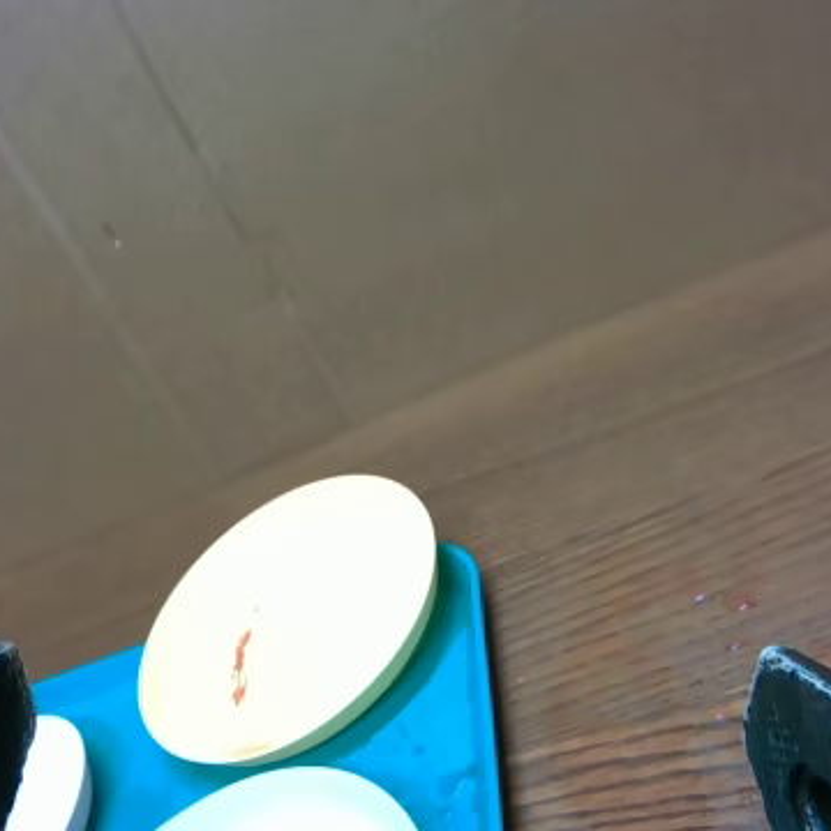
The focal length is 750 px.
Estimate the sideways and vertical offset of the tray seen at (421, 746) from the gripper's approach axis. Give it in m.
The sideways and vertical offset from the gripper's axis to the tray seen at (421, 746) is 0.014 m right and 0.193 m down.
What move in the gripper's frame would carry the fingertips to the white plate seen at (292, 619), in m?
The hand-frame displacement from the fingertips to the white plate seen at (292, 619) is 0.056 m left, 0.216 m down and 0.270 m forward.
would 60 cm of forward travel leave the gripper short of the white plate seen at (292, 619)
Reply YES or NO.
NO
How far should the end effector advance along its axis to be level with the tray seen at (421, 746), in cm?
Looks like 16.1 cm.
